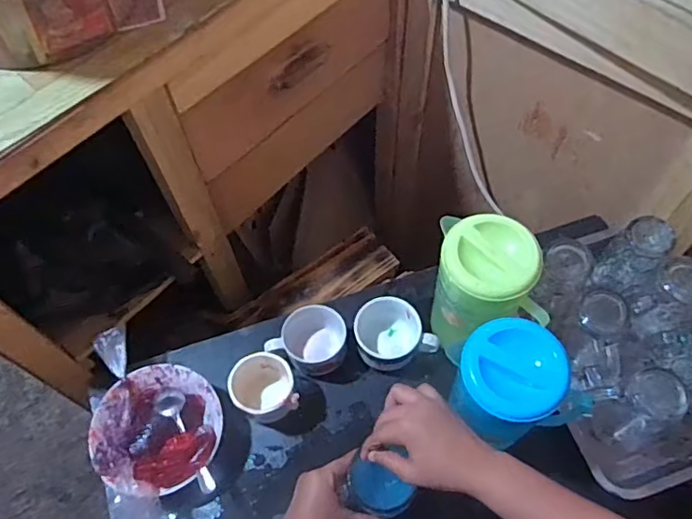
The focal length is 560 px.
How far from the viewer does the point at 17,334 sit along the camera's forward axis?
71.6 cm

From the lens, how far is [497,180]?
1.092 meters

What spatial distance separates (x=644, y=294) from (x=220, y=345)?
1.899 feet

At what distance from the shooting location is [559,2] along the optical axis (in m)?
0.769

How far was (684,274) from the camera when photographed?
0.675 m

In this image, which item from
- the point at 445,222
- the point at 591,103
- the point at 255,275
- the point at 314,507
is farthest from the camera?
the point at 255,275

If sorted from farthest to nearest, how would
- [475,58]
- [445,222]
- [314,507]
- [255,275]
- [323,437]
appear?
[255,275], [475,58], [323,437], [445,222], [314,507]

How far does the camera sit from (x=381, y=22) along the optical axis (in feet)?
3.191

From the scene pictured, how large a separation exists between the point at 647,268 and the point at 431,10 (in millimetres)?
526

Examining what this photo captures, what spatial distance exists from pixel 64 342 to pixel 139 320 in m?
0.210

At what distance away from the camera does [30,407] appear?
60.56 inches

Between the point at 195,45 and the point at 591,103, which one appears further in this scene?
the point at 591,103

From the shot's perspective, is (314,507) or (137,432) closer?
(314,507)

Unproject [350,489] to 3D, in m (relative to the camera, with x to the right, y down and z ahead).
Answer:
(0.006, 0.250, 0.581)

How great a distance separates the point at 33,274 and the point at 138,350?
27.7 cm

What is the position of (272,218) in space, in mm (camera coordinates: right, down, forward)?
(-140, -73, 1124)

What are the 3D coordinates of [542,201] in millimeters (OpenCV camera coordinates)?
(374, -103, 1054)

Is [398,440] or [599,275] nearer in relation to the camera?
[398,440]

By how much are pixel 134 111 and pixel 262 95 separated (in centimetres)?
22.2

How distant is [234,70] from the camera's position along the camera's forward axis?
762 millimetres

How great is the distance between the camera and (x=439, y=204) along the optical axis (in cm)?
128.2

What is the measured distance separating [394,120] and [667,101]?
1.728 feet

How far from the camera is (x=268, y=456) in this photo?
27.65 inches
